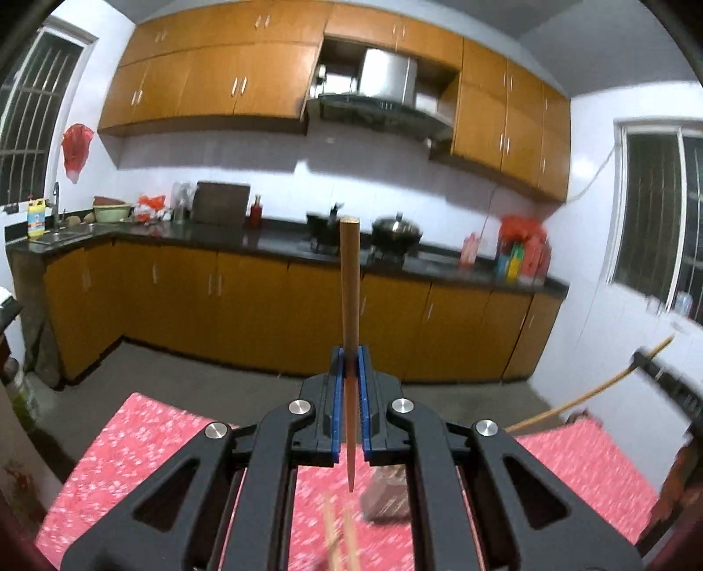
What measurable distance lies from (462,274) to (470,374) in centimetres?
70.9

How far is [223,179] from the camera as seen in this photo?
5.515 ft

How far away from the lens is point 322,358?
1511 millimetres

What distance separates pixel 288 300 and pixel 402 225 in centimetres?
78.3

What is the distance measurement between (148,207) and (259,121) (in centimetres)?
103.4

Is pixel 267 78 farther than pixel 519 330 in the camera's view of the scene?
No

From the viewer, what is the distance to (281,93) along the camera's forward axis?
4.031 feet

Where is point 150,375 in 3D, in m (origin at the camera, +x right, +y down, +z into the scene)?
(-1.158, 0.524, 1.191)

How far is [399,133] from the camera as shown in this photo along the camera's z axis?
5.443ft

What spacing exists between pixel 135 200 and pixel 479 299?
2.64 meters

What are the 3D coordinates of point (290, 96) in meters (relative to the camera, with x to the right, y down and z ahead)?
(-0.343, -1.073, 1.242)

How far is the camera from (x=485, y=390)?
5.555ft

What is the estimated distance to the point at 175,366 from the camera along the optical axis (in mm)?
1347

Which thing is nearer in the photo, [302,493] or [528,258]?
[302,493]

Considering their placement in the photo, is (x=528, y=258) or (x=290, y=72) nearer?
(x=290, y=72)

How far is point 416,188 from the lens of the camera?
6.040ft

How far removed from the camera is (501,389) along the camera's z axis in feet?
5.65

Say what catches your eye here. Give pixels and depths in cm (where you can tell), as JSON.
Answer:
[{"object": "wooden chopstick", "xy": [350, 285]}, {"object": "concrete floor", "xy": [176, 374], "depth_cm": 129.3}, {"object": "red floral tablecloth", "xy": [145, 444], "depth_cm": 30.2}]
